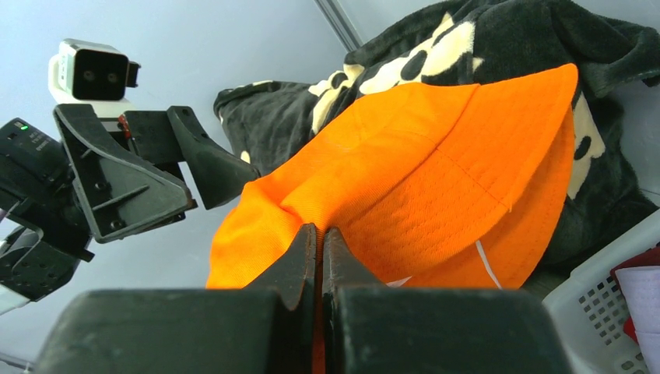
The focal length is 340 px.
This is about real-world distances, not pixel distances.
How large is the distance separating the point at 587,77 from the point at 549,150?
18.3 centimetres

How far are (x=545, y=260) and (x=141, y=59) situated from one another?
0.715 m

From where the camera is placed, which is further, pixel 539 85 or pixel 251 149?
pixel 251 149

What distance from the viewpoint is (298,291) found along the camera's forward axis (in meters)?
0.075

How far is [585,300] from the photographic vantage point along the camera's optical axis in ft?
1.018

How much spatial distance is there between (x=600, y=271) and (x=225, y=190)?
343 millimetres

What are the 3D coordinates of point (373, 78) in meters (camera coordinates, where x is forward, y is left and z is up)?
(0.397, -0.056, 0.133)

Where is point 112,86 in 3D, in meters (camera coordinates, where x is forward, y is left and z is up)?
(0.280, 0.179, 0.088)

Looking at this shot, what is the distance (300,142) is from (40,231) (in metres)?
0.312

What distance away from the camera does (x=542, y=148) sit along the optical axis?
169 mm

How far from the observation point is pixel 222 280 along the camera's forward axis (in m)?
0.170

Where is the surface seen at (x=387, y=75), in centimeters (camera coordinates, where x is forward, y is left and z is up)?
(37.5, -6.8, 12.9)

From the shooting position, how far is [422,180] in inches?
6.31

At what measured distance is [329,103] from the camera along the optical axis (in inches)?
19.04

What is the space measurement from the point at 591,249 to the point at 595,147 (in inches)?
4.80

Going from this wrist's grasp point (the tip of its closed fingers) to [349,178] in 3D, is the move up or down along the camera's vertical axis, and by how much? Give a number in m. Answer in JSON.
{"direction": "up", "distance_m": 0.024}

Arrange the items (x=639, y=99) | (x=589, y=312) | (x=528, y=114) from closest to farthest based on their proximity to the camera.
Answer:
(x=528, y=114) < (x=589, y=312) < (x=639, y=99)

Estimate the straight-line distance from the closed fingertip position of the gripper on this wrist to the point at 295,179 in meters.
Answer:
0.053

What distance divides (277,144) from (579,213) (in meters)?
0.400

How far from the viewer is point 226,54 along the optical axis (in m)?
0.668

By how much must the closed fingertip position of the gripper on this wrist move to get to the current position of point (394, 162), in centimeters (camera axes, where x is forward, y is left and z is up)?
(1.1, -3.6, 3.2)

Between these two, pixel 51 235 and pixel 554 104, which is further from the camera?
pixel 51 235

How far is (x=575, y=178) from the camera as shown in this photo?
0.338 m

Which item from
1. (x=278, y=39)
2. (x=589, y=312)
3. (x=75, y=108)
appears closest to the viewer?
(x=75, y=108)

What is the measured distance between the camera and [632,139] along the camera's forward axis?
38.7 centimetres

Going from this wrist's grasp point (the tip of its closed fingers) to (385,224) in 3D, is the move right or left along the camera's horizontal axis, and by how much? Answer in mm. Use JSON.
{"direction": "right", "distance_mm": 30}

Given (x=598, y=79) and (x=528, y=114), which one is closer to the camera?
(x=528, y=114)
